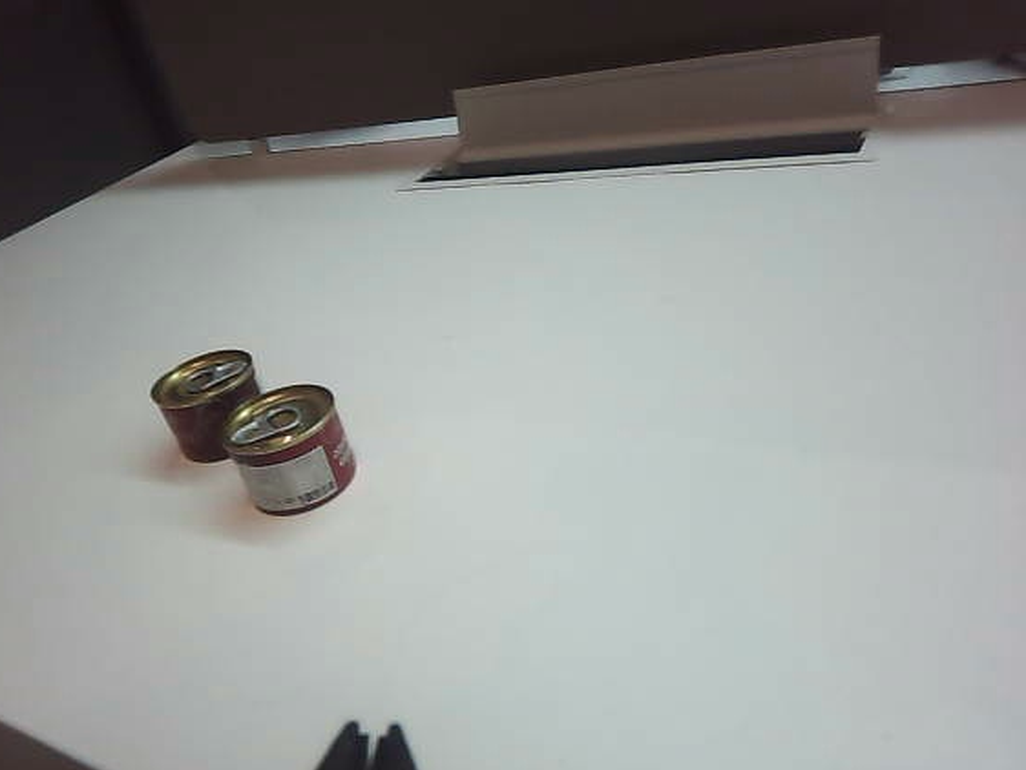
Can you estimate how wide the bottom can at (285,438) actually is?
5.0 cm.

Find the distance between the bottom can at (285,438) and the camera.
36.5 cm.

